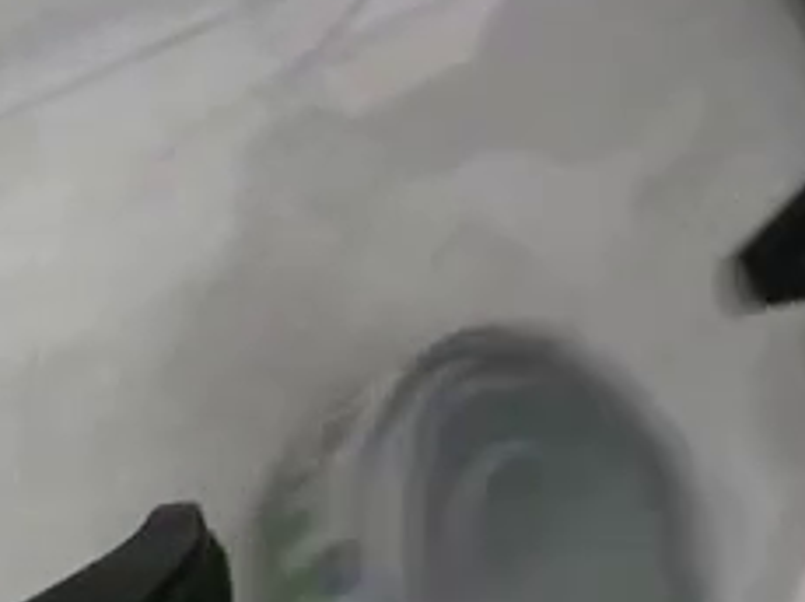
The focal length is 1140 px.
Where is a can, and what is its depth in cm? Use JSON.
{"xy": [481, 551], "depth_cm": 19.3}
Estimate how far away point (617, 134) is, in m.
0.320
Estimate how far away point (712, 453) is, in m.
0.299
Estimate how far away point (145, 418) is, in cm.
19.6
